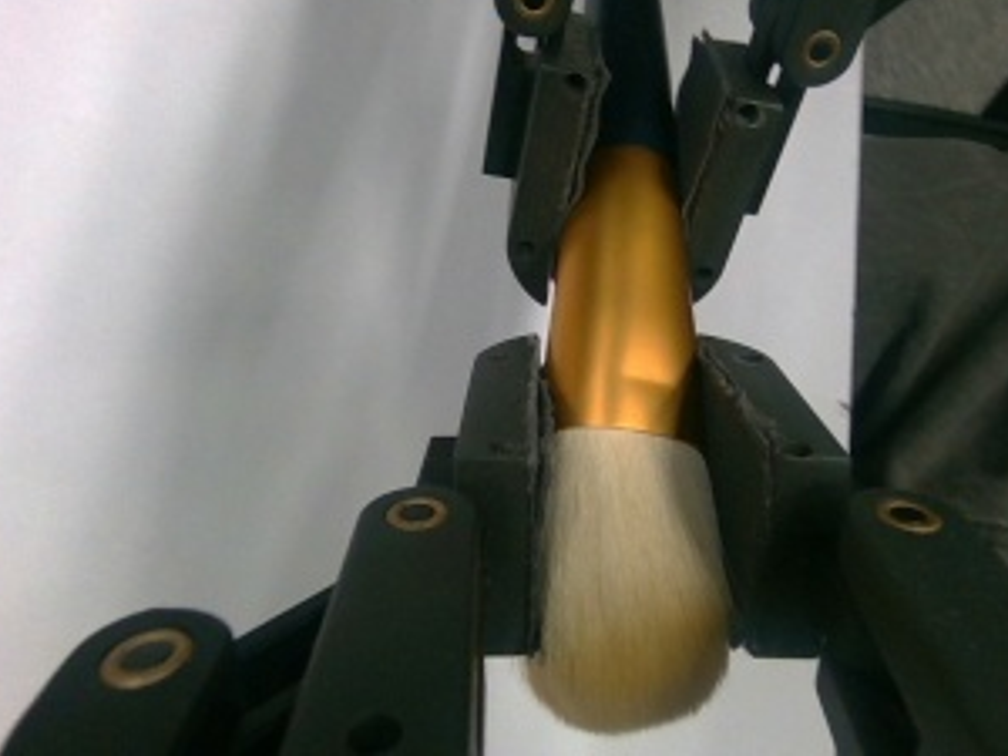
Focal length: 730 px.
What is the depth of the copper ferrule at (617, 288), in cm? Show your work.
True size ≈ 1.9 cm
Opposite edges: (557, 283), (688, 294)
Size in the image = √((688 − 557)² + (294 − 283)²) = 131 px
Depth = focal length × true size ÷ size in the image = 730 × 1.9 ÷ 131 = 10.6 cm
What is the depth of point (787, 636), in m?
0.073
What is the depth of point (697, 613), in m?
0.067
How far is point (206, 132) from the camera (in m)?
0.191
